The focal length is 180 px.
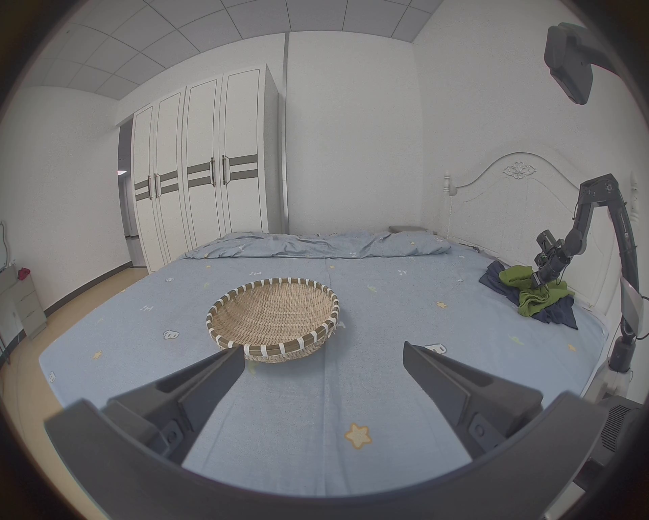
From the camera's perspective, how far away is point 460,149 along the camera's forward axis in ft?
3.423

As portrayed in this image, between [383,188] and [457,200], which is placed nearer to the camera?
[457,200]

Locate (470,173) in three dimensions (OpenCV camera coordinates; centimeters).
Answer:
(107.0, -64.1, 97.4)

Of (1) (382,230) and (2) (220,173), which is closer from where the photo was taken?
(2) (220,173)

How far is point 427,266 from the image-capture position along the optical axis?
751mm

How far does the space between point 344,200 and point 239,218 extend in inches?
42.48

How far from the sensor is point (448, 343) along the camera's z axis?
12.45 inches

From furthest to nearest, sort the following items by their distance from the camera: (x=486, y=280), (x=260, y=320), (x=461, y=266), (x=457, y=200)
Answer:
(x=457, y=200) → (x=461, y=266) → (x=486, y=280) → (x=260, y=320)

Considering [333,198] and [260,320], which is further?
[333,198]

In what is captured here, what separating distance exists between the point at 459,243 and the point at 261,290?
1.390 metres

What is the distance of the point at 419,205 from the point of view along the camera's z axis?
1.850 m

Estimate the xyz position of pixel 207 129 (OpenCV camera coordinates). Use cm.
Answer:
(-98.3, -109.7, 107.7)

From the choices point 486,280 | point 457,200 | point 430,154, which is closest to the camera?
point 486,280

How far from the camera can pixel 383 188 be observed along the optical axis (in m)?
1.788

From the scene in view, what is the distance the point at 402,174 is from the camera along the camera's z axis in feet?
5.717

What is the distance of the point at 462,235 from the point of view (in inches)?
44.77

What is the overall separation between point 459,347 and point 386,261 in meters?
0.550

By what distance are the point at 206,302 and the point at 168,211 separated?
1.485 m

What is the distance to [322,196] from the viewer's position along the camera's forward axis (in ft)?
5.926

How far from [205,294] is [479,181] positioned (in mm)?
1660

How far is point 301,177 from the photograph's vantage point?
173.9 cm

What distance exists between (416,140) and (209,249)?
2.259m

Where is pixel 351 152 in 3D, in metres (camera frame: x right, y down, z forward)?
(0.280, -1.135, 1.667)
